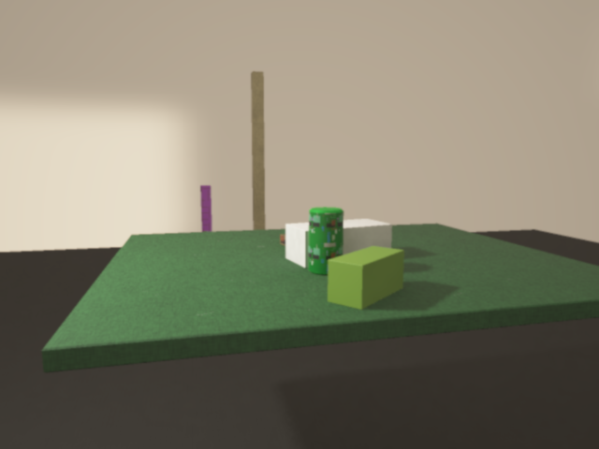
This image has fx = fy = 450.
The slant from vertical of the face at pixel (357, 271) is 0°.
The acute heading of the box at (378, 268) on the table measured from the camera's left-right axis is 52°.
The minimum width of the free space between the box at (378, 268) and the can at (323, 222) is 7.5 cm.
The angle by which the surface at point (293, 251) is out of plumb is 0°.
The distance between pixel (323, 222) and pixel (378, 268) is 17.4 cm.
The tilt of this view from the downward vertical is 82°.
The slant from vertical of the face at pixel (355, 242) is 0°.
